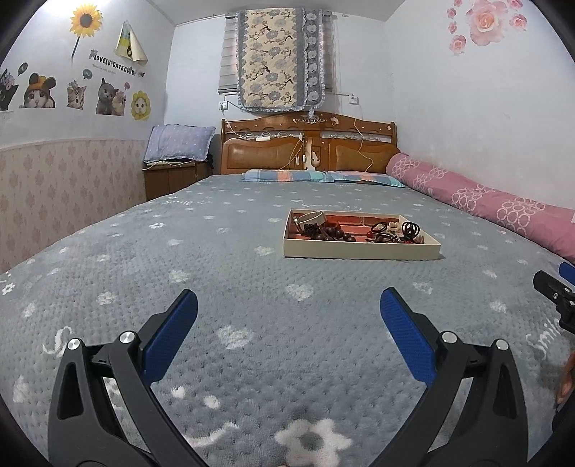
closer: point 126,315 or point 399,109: point 126,315
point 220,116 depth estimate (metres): 2.02
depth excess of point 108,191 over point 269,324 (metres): 1.07
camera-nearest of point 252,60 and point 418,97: point 418,97
